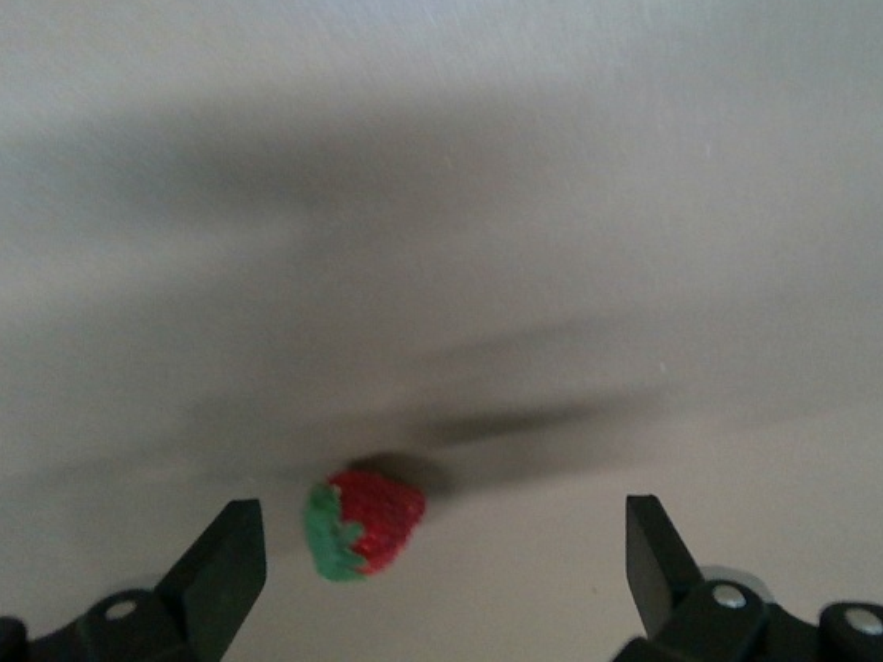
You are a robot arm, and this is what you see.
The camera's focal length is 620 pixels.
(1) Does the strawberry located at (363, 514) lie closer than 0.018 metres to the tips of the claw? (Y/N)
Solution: N
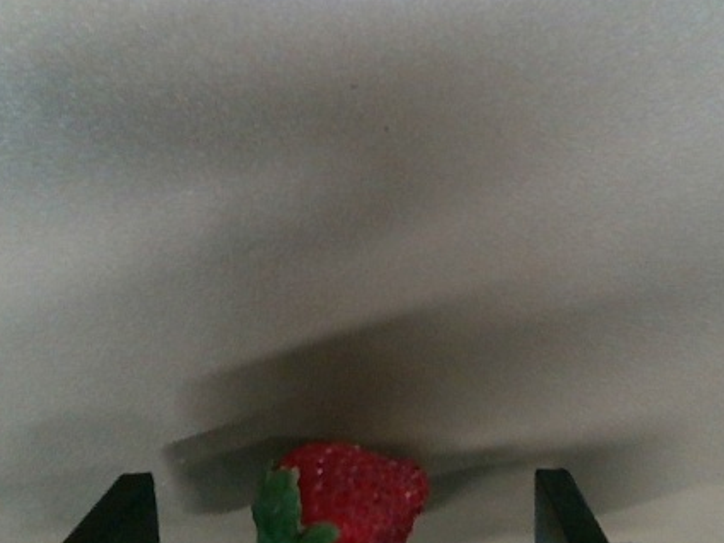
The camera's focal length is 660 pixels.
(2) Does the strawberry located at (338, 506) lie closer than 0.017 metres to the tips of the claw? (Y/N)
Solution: N
